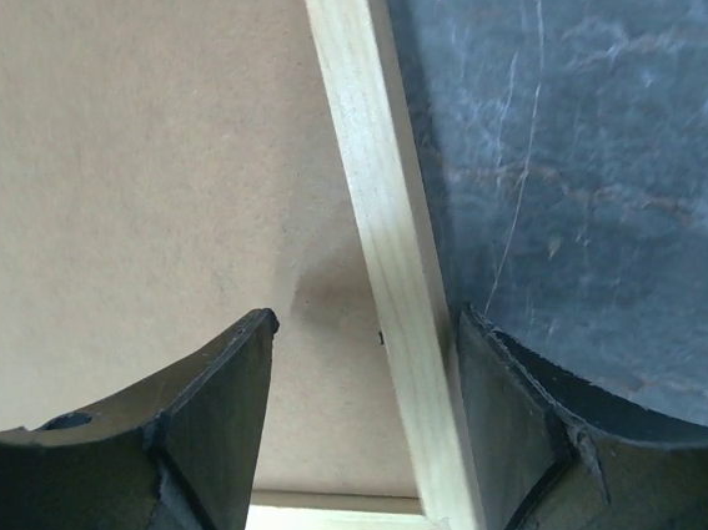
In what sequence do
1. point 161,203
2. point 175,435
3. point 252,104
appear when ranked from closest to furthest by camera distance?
point 175,435 → point 252,104 → point 161,203

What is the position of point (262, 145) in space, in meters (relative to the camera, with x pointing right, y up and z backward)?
(-0.026, 0.035, -0.156)

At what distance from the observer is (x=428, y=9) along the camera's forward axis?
13.1cm

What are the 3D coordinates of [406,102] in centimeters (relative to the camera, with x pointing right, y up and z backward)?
(1.4, 4.2, -14.0)

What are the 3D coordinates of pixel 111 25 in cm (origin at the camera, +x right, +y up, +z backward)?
(-7.2, 7.1, -16.0)

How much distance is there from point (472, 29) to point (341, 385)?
11.1cm

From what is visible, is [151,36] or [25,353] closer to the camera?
[151,36]

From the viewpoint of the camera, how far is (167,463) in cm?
7.3

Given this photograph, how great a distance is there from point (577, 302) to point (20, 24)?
18.7cm

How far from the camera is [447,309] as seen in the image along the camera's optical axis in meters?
0.152

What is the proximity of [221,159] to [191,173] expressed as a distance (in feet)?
0.040

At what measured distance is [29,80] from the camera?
175mm

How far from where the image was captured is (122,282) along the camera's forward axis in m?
0.190

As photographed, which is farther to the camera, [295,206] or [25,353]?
[25,353]

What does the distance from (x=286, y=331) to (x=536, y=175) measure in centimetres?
9.0

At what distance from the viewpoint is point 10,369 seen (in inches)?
8.89

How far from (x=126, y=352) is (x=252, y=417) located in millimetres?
98

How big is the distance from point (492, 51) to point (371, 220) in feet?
0.169

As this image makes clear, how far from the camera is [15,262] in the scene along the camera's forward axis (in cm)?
20.5

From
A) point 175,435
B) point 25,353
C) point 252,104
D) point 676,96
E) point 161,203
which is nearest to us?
point 175,435

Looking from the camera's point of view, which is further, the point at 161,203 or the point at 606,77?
the point at 161,203

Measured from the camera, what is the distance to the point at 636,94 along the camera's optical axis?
0.397ft

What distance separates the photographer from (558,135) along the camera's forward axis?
0.425 ft
